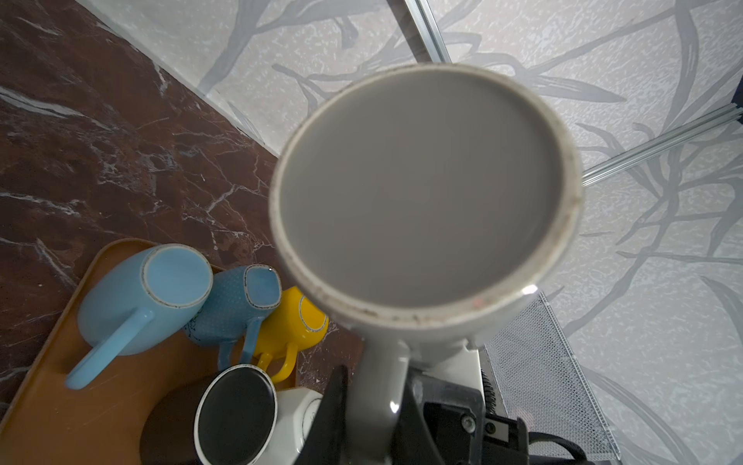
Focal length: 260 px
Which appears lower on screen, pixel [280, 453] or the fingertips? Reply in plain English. In the photo, pixel [280, 453] appears lower than the fingertips.
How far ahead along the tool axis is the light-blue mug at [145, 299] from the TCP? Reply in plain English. Ignoring sideways offset, the light-blue mug at [145, 299] is ahead of the fingertips along the gripper's axis by 10.6 cm.
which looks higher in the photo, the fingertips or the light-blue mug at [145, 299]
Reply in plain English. In the photo, the light-blue mug at [145, 299] appears higher than the fingertips.
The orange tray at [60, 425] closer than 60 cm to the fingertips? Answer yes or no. Yes.
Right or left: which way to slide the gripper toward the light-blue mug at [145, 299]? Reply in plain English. The light-blue mug at [145, 299] lies to the gripper's left.
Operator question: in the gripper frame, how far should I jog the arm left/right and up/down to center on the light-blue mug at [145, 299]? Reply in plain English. To line the gripper up with the light-blue mug at [145, 299] in its own frame, it should move 18.0 cm to the left and 5.2 cm down.
